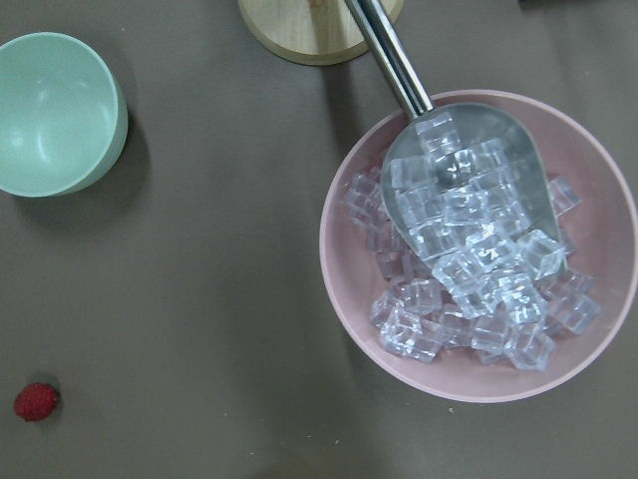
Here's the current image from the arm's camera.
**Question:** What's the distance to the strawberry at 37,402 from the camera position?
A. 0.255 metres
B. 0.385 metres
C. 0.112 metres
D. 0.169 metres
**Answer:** B

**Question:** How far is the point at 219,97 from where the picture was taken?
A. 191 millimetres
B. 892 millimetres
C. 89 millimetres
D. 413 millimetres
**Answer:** D

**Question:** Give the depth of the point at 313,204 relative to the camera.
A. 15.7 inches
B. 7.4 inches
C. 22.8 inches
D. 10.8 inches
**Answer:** A

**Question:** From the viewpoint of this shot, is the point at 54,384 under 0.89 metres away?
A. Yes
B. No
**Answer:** A

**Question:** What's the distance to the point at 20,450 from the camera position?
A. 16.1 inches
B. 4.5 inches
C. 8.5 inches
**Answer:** A

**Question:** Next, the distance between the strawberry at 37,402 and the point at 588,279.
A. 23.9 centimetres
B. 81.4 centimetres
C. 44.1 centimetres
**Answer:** C

